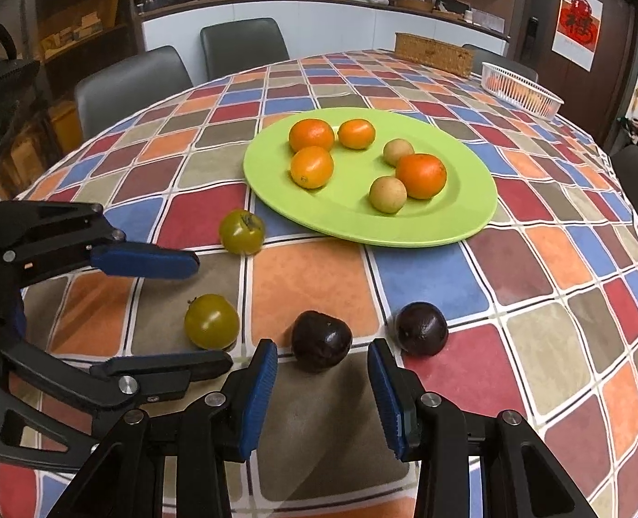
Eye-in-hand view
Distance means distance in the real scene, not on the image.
range the point at (96, 275) to the point at (450, 155): 32.5 centimeters
excess range of the point at (546, 193) relative to the point at (96, 275): 8.6 centimeters
depth gap the point at (332, 122) vs the point at (386, 460): 17.7 centimeters
depth order the point at (450, 155) vs the point at (129, 301) - farther: the point at (450, 155)
depth at the point at (198, 136): 29.5 centimeters
3D dist the point at (198, 136) to the point at (129, 301): 22.6 centimeters
the point at (386, 460) to the point at (332, 122) dist: 29.4 centimeters
